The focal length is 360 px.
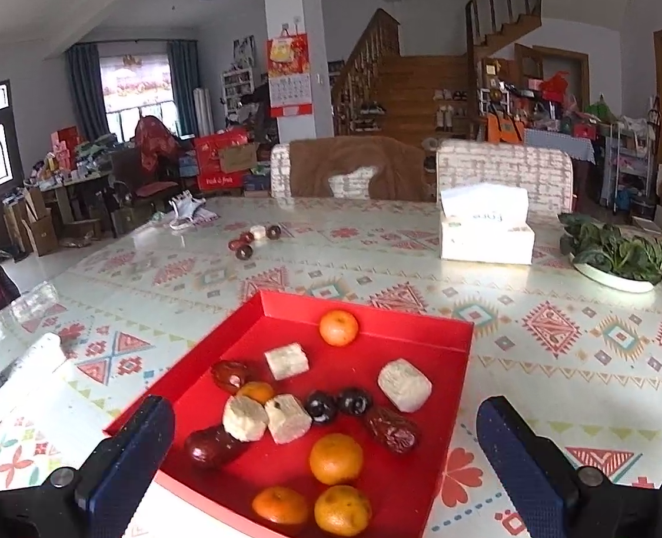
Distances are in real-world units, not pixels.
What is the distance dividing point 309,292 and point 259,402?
21.9 cm

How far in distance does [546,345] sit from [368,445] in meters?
0.218

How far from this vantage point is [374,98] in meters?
3.929

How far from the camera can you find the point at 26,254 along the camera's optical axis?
3.363 metres

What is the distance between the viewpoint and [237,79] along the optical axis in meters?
6.185

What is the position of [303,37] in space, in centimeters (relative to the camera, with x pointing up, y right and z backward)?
(175.9, -20.2, -233.4)

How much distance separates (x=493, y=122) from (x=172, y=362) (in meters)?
2.659

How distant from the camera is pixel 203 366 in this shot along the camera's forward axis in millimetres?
324

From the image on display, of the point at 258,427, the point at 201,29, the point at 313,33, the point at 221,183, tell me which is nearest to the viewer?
the point at 258,427

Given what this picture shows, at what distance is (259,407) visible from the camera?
245 millimetres

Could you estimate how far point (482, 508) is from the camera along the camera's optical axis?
0.183 meters

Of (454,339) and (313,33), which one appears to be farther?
(313,33)

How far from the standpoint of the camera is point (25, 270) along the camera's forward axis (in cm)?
290.8

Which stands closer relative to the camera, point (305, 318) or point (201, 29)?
point (305, 318)

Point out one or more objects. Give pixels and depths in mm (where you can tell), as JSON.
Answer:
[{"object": "red tray", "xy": [422, 334], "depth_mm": 338}, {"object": "tissue box", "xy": [486, 225], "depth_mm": 482}, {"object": "white power strip", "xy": [4, 396]}]

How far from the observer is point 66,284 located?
572 mm

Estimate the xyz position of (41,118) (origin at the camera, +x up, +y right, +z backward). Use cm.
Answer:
(230.5, -419.6, -368.4)

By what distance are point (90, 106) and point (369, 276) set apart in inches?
243.06
